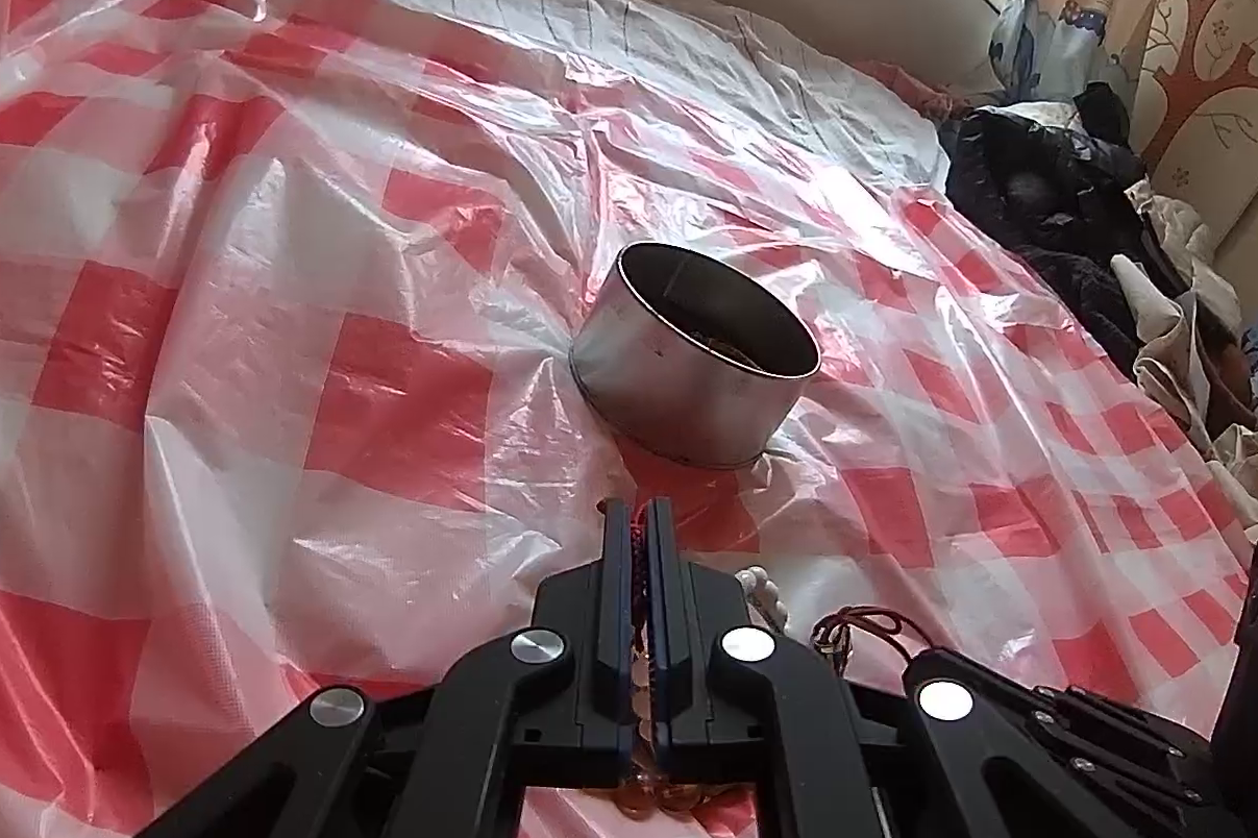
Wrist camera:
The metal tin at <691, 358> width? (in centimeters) 8.8cm
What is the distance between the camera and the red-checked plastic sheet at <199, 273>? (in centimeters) Around 16.1cm.
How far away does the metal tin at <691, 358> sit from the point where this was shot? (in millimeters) The metal tin at <691, 358> sits about 228mm away.
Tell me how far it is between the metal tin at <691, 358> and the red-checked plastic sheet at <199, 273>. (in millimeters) Just about 167mm.
